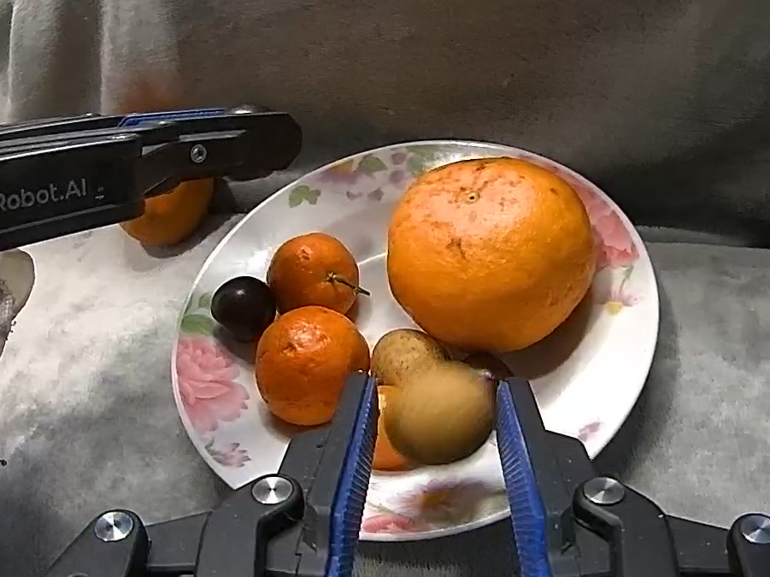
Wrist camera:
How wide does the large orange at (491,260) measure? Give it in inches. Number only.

2.7

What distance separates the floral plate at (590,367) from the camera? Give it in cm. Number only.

16.1

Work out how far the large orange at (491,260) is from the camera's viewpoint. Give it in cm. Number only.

15.3

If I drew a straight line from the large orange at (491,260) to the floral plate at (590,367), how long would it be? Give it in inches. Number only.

1.9

